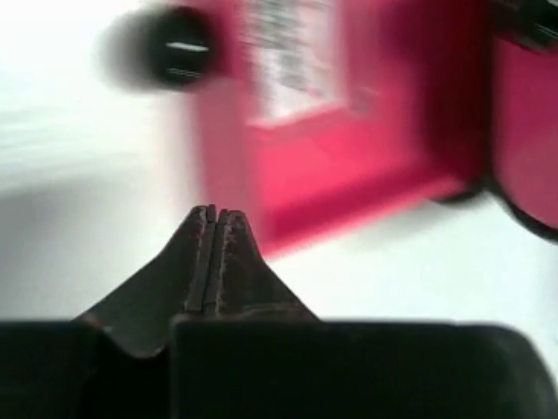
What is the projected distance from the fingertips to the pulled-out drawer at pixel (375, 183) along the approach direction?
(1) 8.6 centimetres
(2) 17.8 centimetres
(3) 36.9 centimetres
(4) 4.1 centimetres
1
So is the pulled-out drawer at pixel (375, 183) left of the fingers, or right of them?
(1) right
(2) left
1
